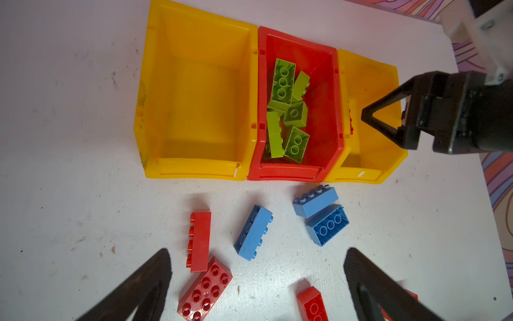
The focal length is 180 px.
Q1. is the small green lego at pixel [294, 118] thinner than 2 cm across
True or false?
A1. False

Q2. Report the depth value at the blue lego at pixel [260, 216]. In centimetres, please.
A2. 24.2 cm

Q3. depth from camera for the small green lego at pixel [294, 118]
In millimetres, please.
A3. 285 mm

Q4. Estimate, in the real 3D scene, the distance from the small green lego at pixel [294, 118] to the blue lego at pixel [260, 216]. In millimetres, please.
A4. 149 mm

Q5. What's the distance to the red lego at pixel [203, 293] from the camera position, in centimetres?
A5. 22.2 cm

